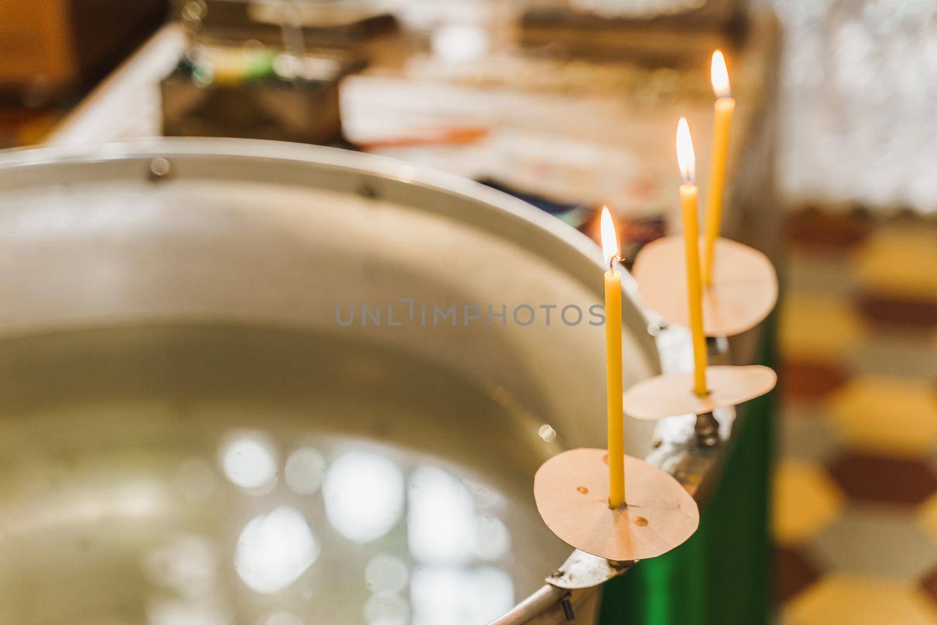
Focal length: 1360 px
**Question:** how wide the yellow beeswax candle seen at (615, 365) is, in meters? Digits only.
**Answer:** 0.006

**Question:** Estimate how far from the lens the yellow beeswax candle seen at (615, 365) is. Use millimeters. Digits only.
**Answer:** 552

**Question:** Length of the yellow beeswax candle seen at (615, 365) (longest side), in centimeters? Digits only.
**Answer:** 12.5

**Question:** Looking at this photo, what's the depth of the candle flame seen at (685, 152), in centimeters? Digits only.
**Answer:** 62.9

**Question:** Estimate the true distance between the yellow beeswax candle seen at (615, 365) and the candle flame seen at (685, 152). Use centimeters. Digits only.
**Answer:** 12.9

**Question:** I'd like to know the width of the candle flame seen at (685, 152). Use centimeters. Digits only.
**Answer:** 0.7

